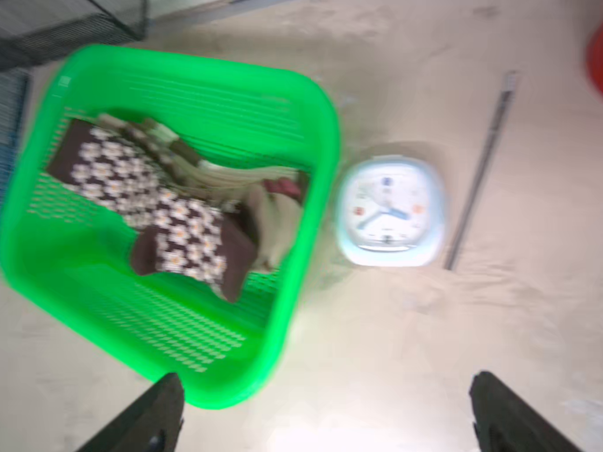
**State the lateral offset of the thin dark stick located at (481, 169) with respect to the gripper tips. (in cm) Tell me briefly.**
14.6 centimeters to the right, approximately.

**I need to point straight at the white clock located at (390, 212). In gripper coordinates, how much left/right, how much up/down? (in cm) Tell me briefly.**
You'd move 5.6 centimeters to the right and 2.6 centimeters down.

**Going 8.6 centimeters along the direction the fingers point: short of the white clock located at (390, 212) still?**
yes

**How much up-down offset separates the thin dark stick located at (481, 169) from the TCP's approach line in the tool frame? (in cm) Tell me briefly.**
The thin dark stick located at (481, 169) is 0.5 centimeters up.

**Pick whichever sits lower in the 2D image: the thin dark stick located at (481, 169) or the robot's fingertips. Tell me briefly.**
The robot's fingertips are lower in the 2D image.

